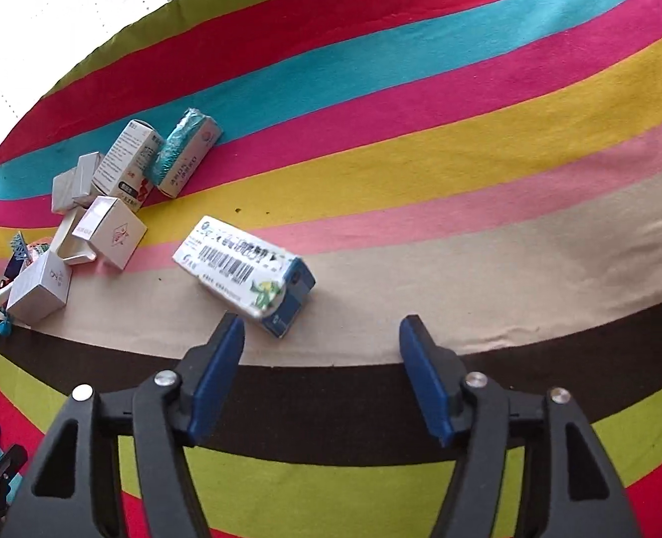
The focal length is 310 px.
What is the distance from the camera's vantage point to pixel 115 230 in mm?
182

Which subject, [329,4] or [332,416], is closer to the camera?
[332,416]

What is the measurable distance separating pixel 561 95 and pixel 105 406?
24.3cm

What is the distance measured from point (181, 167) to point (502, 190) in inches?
8.63

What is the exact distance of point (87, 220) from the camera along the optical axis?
175mm

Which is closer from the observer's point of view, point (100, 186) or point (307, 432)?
point (307, 432)

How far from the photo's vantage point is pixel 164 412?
6.4 cm

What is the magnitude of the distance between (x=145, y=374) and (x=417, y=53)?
27.0 centimetres

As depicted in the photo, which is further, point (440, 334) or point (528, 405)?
point (440, 334)

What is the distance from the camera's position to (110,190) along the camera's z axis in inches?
7.48

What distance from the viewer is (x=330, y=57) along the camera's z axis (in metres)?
0.193

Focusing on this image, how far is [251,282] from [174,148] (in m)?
0.147

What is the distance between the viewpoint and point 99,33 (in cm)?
20.5

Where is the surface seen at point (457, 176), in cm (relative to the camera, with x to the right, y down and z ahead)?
(6.8, -4.8, 14.9)

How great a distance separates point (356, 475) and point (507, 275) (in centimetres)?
10.8

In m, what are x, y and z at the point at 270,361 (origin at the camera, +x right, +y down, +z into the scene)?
(-0.028, 0.043, 0.136)

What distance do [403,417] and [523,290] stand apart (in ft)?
0.250

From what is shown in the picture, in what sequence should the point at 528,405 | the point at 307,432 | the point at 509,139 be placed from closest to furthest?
the point at 528,405 < the point at 307,432 < the point at 509,139

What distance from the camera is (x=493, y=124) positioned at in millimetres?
141

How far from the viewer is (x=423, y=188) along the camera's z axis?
15.5 centimetres

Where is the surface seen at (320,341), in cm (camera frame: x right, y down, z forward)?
(-0.4, 3.3, 13.5)

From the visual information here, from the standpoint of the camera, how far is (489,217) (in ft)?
0.451

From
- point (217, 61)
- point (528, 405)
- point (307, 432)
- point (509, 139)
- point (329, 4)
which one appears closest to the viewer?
point (528, 405)
